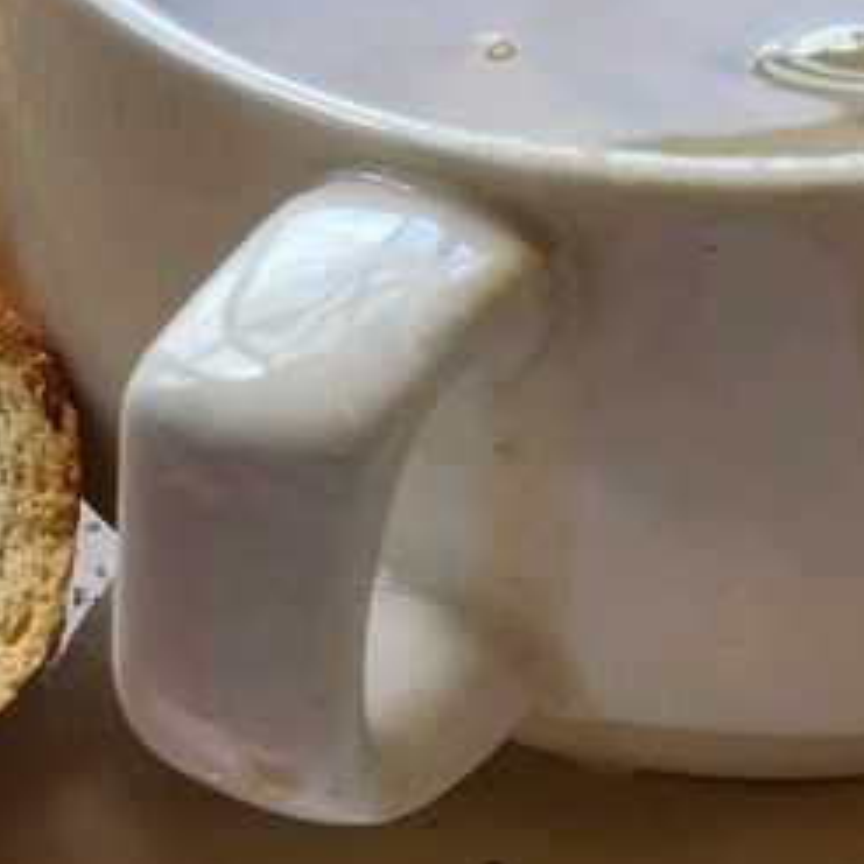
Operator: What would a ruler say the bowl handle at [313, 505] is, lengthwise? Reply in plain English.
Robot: Lengthwise, the bowl handle at [313, 505] comes in at around 3.9 cm.
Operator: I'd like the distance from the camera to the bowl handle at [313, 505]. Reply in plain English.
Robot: The estimated depth of the bowl handle at [313, 505] from the camera is 31.2 cm.
